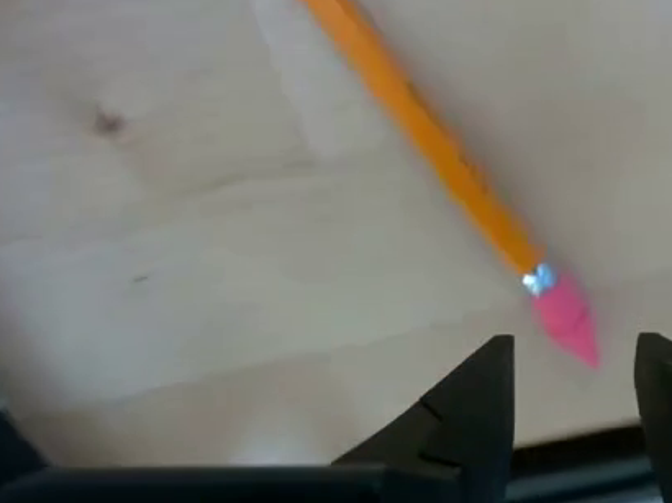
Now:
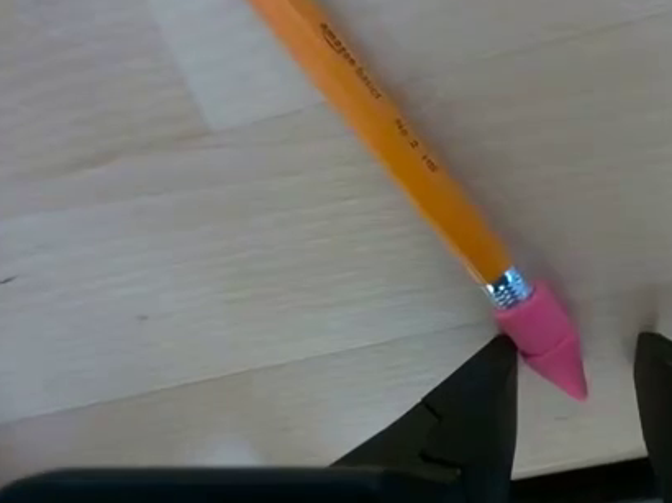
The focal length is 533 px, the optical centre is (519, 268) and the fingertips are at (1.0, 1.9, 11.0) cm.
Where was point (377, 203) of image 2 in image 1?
[441, 218]
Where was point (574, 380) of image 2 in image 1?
[588, 352]
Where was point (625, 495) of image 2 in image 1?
[620, 457]
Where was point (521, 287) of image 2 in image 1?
[549, 277]
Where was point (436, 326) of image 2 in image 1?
[484, 310]
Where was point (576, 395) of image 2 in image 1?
[589, 364]
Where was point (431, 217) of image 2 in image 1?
[484, 226]
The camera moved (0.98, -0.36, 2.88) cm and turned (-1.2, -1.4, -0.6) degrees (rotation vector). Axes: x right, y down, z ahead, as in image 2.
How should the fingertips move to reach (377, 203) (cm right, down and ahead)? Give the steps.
Match in image 1: (441, 218)
Lens distortion: small
With the camera's turn undone = (441, 218) rotated by (1.2, 1.4, 0.6) degrees = (455, 206)
Disparity in x = 455 - 377 = 78 px
Pixels from centre = 455 - 519 = -64 px
Depth = (focal length × move right - pixels from centre × move ahead) / disparity = (533 × 0.98 - (-64) × 2.88) / 78 = (522.34 - (-184.32)) / 78 = 706.66 / 78 = 9.1 cm
Right of the camera = (x - centre x) × depth / focal length = (377 - 519) × 9.1 / 533 = -2.4 cm
Down from the camera = (y - centre y) × depth / focal length = (203 - 268) × 9.1 / 533 = -1.1 cm
Offset = (right, down, depth) - fingertips = (-2.4, -1.1, 9.1) - (1.0, 1.9, 11.0) = (-3.4, -3.0, -1.9) cm
Between the fingers? no
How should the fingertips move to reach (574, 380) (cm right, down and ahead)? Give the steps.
Match in image 1: (588, 352)
Lens distortion: small
With the camera's turn undone = (588, 352) rotated by (1.2, 1.4, 0.6) degrees = (600, 342)
Disparity in y = 342 - 380 = -38 px
Pixels from centre = 342 - 268 = 74 px
Depth = (focal length × move down - pixels from centre × move ahead) / disparity = (533 × (-0.36) - 74 × 2.88) / (-38) = (-191.88 - 213.12) / (-38) = -405 / (-38) = 10.7 cm
Right of the camera = (x - centre x) × depth / focal length = (574 - 519) × 10.7 / 533 = 1.1 cm
Down from the camera = (y - centre y) × depth / focal length = (380 - 268) × 10.7 / 533 = 2.2 cm
Offset = (right, down, depth) - fingertips = (1.1, 2.2, 10.7) - (1.0, 1.9, 11.0) = (0.1, 0.3, -0.3) cm
Between the fingers? yes
